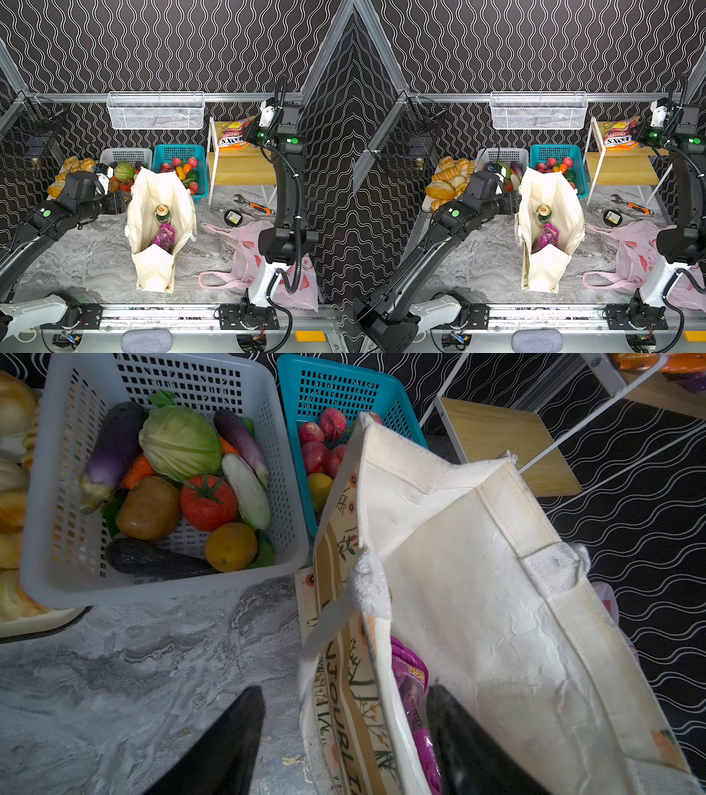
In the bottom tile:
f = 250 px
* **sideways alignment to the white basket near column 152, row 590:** 19.2 centimetres to the left.
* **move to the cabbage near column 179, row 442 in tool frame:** 21.8 centimetres to the left, 7.1 centimetres up and 29.9 centimetres forward.
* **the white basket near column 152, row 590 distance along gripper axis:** 14.9 centimetres.
